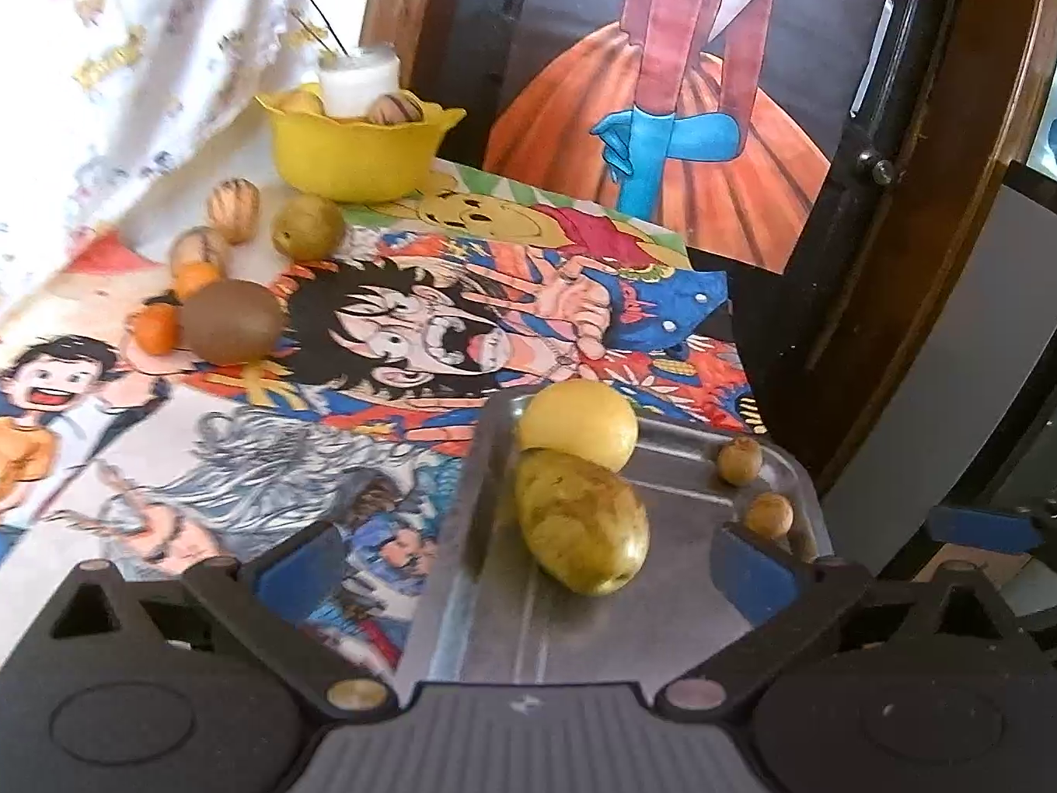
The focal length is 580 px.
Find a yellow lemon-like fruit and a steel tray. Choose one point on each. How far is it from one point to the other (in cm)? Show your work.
Yellow lemon-like fruit: at (577, 423), depth ~ 27.6 cm
Steel tray: at (676, 494), depth ~ 31.4 cm
Gap across the image ~ 7.4 cm
Depth gap = 31.4 - 27.6 = 3.8 cm
Distance = sqrt(gap across the image**2 + depth gap**2) = sqrt(7.4**2 + 3.8**2) = 8.3 cm
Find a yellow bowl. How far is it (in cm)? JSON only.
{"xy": [359, 155], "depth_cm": 49.2}
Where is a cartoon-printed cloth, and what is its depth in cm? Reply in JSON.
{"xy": [398, 307], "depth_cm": 40.8}
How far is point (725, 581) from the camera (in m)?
0.122
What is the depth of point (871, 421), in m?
0.856
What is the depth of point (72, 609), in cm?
6.6
